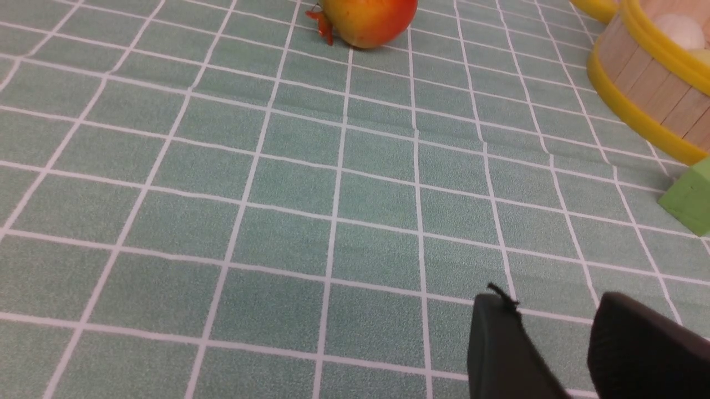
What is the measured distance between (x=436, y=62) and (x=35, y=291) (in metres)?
0.32

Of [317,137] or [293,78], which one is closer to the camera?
[317,137]

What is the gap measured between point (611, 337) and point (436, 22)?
1.323ft

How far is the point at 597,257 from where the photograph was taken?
298 millimetres

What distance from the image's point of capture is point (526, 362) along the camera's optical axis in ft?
0.29

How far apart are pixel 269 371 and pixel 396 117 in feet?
0.66

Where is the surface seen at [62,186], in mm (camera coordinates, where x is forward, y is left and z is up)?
(248, 145, 9)

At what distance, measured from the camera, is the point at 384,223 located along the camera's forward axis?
0.28 metres

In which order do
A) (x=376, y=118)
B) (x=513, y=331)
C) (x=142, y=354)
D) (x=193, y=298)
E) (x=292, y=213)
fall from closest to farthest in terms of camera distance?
(x=513, y=331)
(x=142, y=354)
(x=193, y=298)
(x=292, y=213)
(x=376, y=118)

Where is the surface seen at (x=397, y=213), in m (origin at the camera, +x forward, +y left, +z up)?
(0.286, -0.023, -0.004)

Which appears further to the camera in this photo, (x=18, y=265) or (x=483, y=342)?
(x=18, y=265)

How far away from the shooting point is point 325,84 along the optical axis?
13.96 inches

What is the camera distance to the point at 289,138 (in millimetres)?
308

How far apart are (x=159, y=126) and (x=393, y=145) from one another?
14.2 centimetres

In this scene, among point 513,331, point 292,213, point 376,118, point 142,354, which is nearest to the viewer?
point 513,331

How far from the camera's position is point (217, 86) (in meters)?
0.33

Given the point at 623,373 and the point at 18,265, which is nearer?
the point at 623,373

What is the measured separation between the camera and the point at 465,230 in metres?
0.29

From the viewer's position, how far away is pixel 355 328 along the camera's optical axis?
0.23 metres

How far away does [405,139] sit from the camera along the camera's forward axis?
0.33 meters

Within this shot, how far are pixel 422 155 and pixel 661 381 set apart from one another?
24.4cm

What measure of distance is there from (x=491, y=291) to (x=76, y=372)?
192mm

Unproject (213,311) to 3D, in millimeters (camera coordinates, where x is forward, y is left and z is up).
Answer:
(222, 64, -47)
